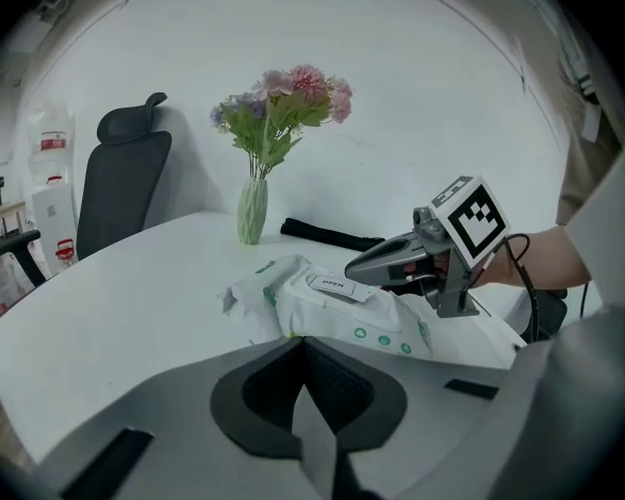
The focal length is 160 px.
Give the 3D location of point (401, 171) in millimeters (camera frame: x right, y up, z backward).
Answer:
(304, 268, -485)

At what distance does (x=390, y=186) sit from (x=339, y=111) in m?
0.399

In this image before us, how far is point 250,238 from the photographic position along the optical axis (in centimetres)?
30.6

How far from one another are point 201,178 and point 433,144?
2.665 feet

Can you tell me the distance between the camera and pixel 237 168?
0.452 metres

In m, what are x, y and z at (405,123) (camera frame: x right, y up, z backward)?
(0.309, 0.421, -0.422)

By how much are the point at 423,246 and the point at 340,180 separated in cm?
38.9

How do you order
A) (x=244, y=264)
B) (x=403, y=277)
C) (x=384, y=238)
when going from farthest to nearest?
1. (x=384, y=238)
2. (x=244, y=264)
3. (x=403, y=277)

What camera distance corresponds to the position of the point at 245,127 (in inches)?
8.72

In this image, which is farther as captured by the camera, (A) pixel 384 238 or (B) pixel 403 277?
(A) pixel 384 238

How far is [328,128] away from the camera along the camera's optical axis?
0.425m

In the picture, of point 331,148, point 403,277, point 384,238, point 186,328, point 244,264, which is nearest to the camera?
point 186,328

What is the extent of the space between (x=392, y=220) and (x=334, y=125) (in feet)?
1.221

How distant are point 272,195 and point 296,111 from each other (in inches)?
12.36

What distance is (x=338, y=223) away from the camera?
54.4cm

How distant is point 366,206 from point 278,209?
29.5 centimetres

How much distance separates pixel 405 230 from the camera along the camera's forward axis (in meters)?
0.566

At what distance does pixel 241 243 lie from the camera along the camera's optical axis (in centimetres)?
30.6

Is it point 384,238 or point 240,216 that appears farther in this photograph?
point 384,238

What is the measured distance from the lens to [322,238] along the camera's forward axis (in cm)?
45.9

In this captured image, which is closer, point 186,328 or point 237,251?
point 186,328

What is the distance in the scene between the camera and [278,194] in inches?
19.42

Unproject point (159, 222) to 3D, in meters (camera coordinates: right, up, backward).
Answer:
(-0.608, 0.118, -0.487)
